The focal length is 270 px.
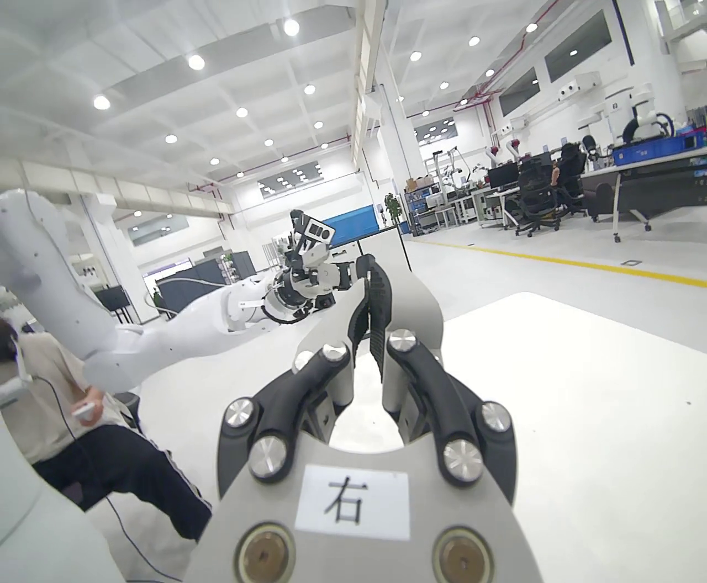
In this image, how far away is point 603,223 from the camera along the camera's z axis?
3.182m

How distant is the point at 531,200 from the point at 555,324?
4.050m

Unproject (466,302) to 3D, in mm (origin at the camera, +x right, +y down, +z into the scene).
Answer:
(1016, 256, 2481)

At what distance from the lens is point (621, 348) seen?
0.359 m

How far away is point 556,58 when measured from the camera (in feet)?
16.413

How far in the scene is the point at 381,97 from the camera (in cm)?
492.2

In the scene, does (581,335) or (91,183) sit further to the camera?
(91,183)

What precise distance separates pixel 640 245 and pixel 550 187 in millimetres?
1601

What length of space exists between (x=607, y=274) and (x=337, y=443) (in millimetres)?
2569

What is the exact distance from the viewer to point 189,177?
530.9cm

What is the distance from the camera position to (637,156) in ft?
6.972

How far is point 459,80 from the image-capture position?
566.7cm

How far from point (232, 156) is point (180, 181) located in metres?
1.201

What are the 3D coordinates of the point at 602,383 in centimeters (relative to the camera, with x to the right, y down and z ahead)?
(31.2, 14.1, 32.0)

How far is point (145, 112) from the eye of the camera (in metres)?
3.457

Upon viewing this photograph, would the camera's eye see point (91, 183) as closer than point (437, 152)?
Yes

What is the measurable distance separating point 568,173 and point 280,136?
5.147 meters

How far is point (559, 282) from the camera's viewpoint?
2181 millimetres

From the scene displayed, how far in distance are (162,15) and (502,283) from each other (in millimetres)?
4432

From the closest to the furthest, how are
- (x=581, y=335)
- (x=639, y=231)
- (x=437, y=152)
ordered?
1. (x=581, y=335)
2. (x=639, y=231)
3. (x=437, y=152)

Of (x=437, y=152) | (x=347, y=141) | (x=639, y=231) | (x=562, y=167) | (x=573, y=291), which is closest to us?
(x=573, y=291)

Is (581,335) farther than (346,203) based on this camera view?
No

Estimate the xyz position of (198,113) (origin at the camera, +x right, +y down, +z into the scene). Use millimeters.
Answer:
(-2520, -2518, 3935)
